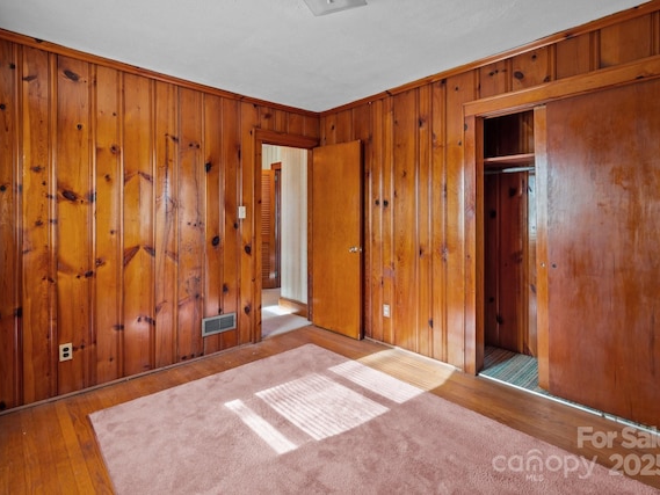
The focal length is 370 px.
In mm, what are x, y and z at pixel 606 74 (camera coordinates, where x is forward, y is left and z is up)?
(2252, -1686, 1056)

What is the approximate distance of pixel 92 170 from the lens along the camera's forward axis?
2668mm

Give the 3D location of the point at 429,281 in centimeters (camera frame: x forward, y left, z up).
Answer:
(324, -88, -30)

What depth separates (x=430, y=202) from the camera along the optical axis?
320 cm

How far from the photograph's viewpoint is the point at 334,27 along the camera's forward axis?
2303mm

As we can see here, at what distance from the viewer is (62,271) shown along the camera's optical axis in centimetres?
256

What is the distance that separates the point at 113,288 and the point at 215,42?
1951 mm

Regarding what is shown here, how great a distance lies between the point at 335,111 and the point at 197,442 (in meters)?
3.36

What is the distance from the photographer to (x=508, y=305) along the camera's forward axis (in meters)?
3.51

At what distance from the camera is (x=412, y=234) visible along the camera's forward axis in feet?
11.0

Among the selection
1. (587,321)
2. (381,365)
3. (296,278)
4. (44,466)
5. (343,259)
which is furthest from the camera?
(296,278)

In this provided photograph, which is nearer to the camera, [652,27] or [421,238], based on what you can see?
[652,27]

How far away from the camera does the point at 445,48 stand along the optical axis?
8.52 ft

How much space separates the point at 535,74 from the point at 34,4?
3134 millimetres

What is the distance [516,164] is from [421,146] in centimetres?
89

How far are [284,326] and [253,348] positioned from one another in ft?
2.49

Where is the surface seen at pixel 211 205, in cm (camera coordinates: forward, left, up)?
(333, 108, 38)

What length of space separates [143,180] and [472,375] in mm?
3070

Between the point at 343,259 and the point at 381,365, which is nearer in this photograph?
the point at 381,365

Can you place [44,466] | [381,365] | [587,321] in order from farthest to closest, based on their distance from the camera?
[381,365] > [587,321] > [44,466]

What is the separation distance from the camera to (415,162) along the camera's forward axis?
330cm

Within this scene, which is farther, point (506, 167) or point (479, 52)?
point (506, 167)

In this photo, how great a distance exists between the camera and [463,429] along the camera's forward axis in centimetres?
216
